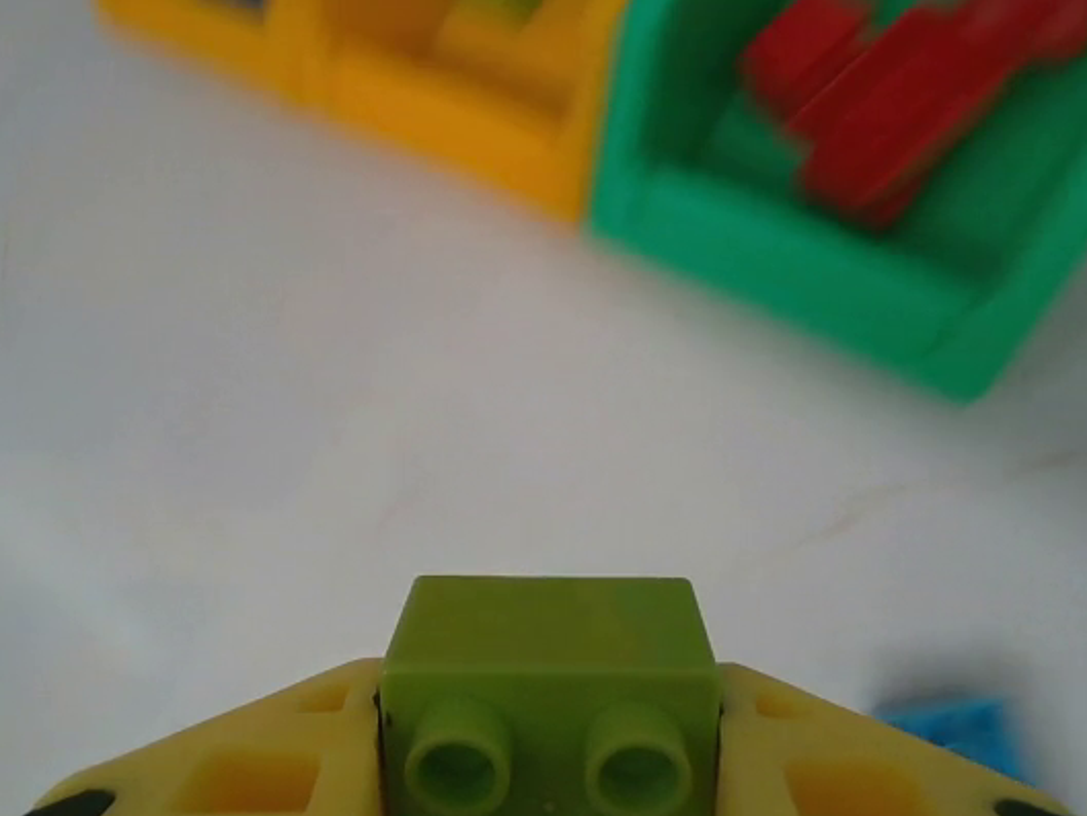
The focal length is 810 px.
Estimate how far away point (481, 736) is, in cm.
7.1
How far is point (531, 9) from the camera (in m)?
0.298
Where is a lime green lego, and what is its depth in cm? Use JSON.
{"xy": [553, 706], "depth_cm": 7.4}
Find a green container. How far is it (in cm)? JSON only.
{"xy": [938, 297], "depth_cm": 20.0}
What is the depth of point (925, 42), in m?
0.212
